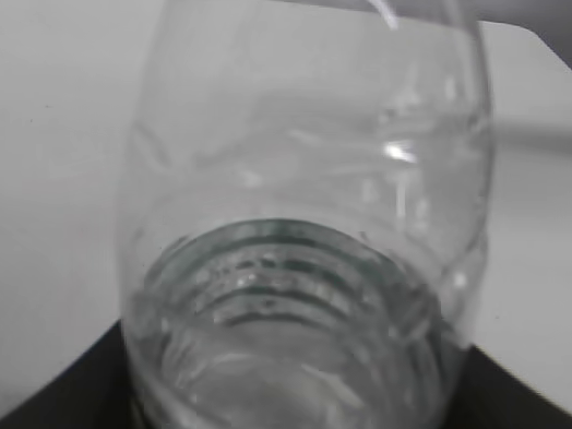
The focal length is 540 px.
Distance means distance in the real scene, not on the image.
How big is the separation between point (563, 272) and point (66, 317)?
0.22 meters

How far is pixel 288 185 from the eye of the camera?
0.988 ft

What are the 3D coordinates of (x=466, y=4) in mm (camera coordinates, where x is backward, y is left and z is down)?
(-611, -206, -240)

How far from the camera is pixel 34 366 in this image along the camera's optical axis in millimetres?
182

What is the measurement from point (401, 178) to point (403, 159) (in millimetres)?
23

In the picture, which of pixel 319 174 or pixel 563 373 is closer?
pixel 563 373

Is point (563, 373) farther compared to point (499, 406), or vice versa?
point (563, 373)

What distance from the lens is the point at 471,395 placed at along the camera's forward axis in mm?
83

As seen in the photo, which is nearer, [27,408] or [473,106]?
[27,408]

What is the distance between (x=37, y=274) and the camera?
0.22 metres

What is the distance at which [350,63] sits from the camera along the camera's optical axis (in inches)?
17.90

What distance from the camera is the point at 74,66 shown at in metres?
0.39

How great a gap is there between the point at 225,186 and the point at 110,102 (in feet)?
0.39

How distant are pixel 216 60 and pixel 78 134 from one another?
0.14 m

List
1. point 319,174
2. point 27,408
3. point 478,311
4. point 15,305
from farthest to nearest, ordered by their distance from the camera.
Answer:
point 319,174 → point 478,311 → point 15,305 → point 27,408

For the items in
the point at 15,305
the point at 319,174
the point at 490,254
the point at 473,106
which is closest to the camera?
the point at 15,305

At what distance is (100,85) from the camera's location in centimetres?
37.1

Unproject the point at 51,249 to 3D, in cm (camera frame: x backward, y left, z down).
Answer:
(-23.0, 10.1, 1.5)

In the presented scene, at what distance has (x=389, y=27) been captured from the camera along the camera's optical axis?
53.2 cm

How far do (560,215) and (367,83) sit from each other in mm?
189

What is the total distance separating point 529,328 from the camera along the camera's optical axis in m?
0.23

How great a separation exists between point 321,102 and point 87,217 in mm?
205

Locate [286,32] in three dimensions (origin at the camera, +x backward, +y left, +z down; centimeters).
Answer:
(-47.9, -0.1, -16.6)
